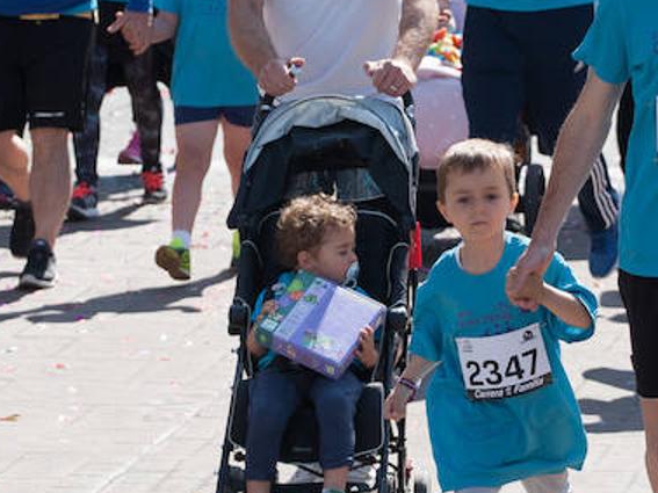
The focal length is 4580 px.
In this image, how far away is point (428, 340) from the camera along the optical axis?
10.7m

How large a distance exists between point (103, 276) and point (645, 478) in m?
5.09

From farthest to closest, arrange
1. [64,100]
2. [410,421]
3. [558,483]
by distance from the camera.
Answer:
[64,100]
[410,421]
[558,483]

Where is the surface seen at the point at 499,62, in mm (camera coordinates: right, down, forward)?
(614, -664, 16453)

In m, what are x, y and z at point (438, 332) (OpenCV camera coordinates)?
(0.25, 0.20, 10.64)

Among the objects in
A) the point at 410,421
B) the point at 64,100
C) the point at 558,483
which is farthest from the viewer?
the point at 64,100

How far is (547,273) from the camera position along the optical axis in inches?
412

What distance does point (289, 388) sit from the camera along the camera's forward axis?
11.6 meters

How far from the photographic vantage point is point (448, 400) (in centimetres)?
1066

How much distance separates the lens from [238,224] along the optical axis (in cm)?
1195

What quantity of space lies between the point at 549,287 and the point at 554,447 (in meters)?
0.40

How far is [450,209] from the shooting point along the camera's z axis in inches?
420

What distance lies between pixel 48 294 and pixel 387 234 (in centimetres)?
543

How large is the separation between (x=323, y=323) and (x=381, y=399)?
0.81 ft

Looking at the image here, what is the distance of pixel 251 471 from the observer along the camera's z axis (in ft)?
37.6

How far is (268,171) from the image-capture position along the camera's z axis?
39.2ft

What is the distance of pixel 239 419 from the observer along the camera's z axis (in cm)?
1168

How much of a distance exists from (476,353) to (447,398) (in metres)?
0.18

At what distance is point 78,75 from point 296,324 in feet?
19.1

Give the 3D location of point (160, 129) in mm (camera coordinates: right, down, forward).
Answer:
(-755, -526, 20520)

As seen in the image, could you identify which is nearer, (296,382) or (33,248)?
(296,382)

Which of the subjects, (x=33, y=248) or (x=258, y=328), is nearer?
(x=258, y=328)

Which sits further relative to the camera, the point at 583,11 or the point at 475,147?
the point at 583,11
